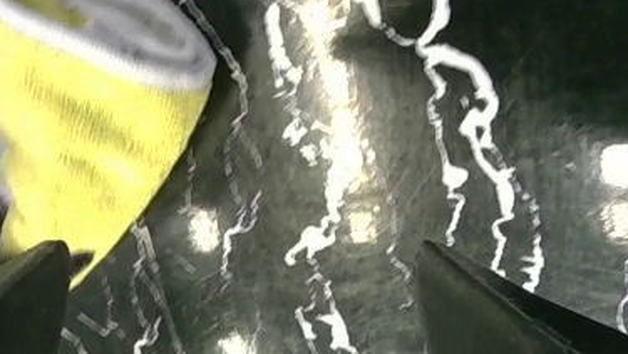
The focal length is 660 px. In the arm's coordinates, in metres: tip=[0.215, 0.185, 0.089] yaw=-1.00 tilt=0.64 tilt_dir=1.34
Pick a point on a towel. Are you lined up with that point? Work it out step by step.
Towel: at (4, 36)
Going straight down, the gripper lands at: (354, 143)
Gap right in the image ≈ -0.089 m
Gap up in the image ≈ 0.038 m
Image right, in the arm's axes = (cos(yaw), sin(yaw)) = (cos(-1.00), sin(-1.00)) = (0.540, -0.841)
Image up, in the arm's axes = (-sin(yaw), cos(yaw)) = (0.841, 0.540)
Move = gap right × image right + gap up × image up = -0.089 × (0.540, -0.841) + 0.038 × (0.841, 0.540) = (-0.016, 0.095) m
Target = tip + move = (0.215, 0.185) + (-0.016, 0.095) = (0.199, 0.280) m
Distance to move = √((-0.016)² + 0.095²) = 0.096 m
Lined up (within 0.02 m)? 0.096 ≥ 0.02, so no
